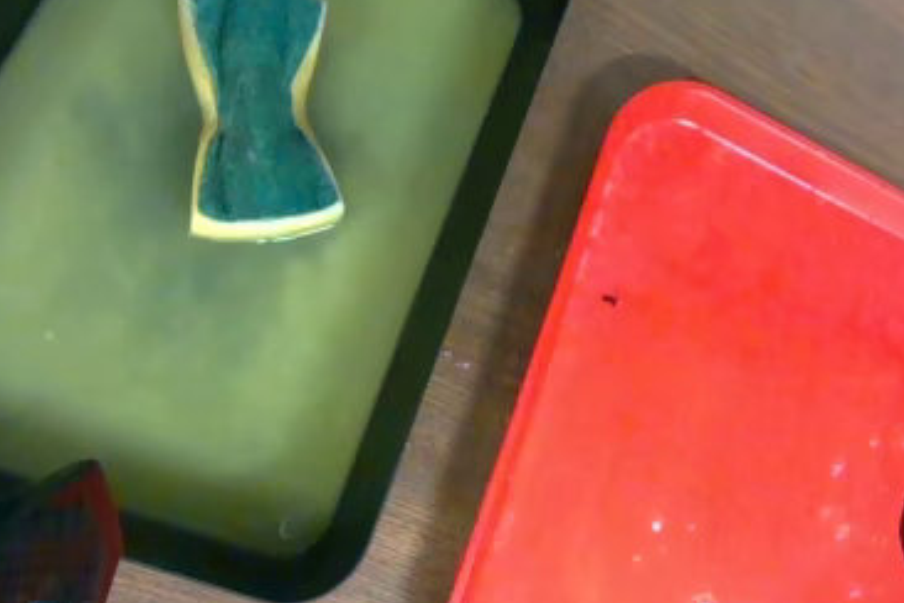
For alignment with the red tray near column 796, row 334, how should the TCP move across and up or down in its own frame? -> 13.7 cm right, 15.1 cm down
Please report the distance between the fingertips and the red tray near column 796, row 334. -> roughly 32.6 cm
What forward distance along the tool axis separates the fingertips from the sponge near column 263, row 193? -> roughly 18.7 cm
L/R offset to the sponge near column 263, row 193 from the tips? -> 8.9 cm left
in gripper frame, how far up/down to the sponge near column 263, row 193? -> 4.5 cm down
